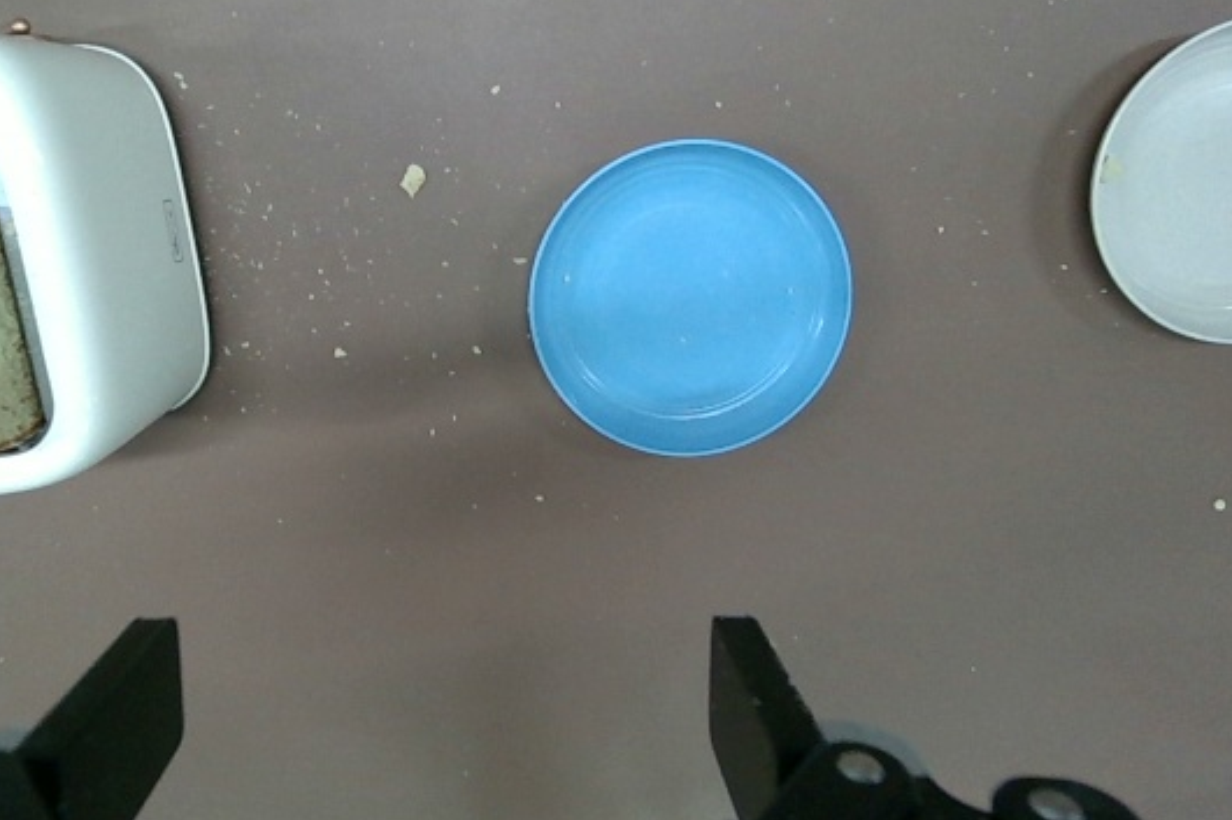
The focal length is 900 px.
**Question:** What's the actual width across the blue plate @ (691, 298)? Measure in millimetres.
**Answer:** 201

